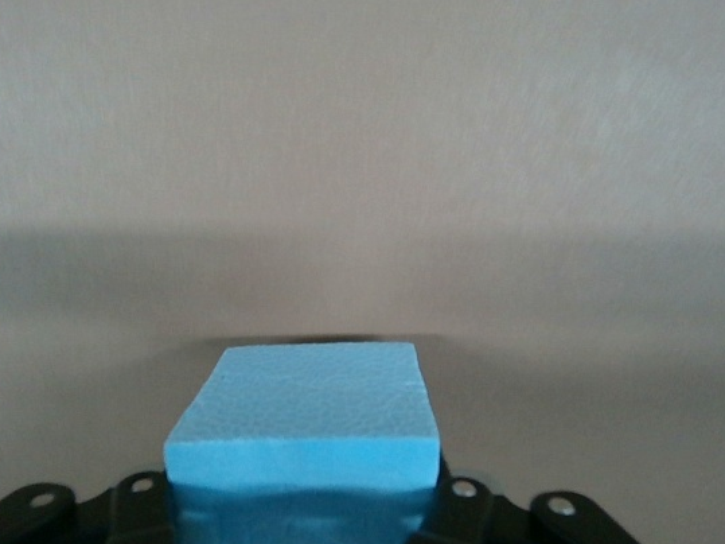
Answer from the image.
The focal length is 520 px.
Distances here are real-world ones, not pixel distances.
### Give an estimate of the distance between the spot at pixel (54,410) and the spot at pixel (562,129).
About 194mm.

### how far away is the spot at pixel (314,98) from the spot at pixel (179,377)
About 103mm.

### Compute the depth of the spot at pixel (314,98) in camera coordinates.
About 162mm.

### The spot at pixel (179,377) closer than 110mm to the lens?
No.

### What's the distance from my viewpoint to the spot at pixel (562,129)?
About 167mm.

### Estimate depth: the spot at pixel (8,151).
About 162mm.

### How far from the camera would you say the spot at pixel (164,340) is?
About 174mm.

